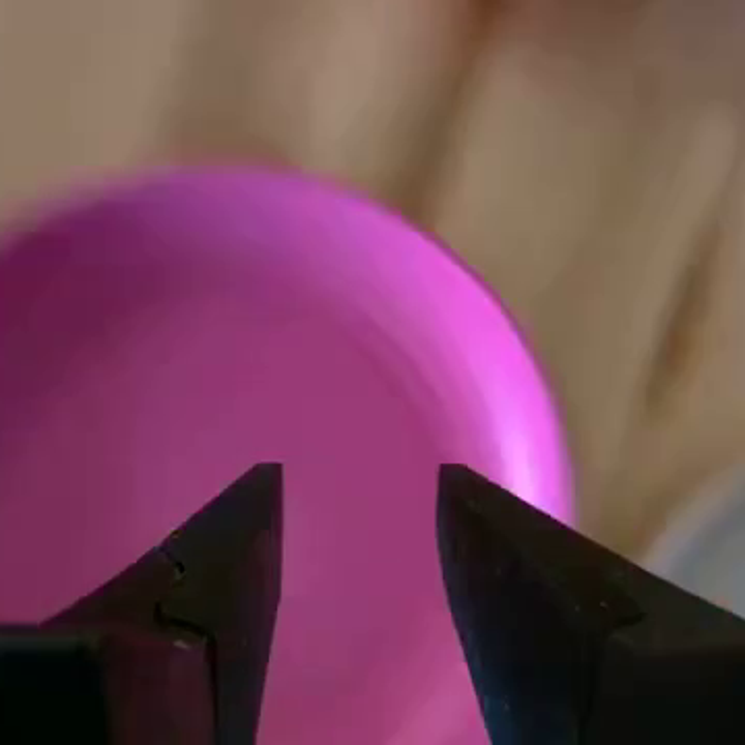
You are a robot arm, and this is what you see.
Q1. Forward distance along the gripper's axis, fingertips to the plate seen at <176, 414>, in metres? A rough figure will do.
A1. About 0.08 metres.

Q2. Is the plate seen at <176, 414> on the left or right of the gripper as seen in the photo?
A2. Pretty sure it's left.

